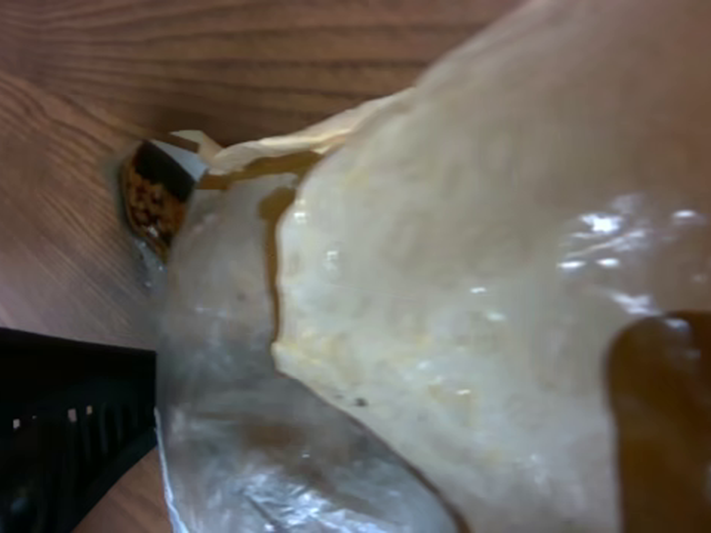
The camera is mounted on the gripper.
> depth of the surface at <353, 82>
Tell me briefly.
It's roughly 0.120m from the lens.
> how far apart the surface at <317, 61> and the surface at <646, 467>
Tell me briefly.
About 0.116m.
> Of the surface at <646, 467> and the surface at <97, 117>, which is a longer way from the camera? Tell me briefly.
That would be the surface at <97, 117>.
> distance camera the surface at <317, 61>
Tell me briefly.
The depth is 0.126m.
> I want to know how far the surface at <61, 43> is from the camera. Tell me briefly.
I'd say 0.214m.
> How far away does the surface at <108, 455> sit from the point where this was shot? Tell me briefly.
0.128m.
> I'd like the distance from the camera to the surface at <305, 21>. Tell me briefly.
I'd say 0.127m.
